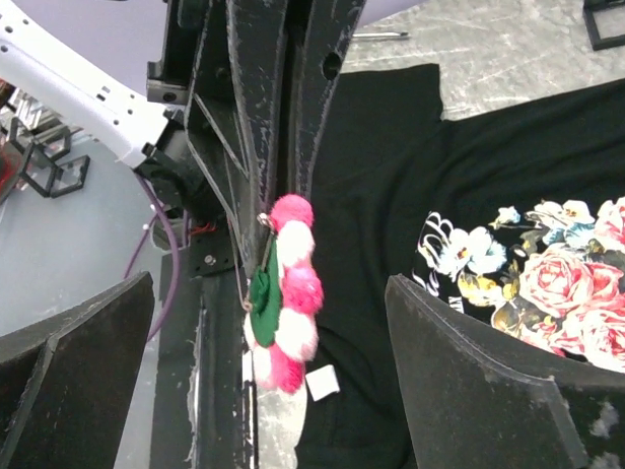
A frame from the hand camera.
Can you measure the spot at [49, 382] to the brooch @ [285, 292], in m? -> 0.07 metres.
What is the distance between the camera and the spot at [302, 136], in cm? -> 16 centimetres.
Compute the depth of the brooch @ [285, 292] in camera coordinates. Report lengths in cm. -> 14 centimetres.
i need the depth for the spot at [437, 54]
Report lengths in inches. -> 23 inches.
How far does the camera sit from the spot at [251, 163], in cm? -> 16 centimetres.
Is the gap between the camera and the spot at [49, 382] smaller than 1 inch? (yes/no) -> No.
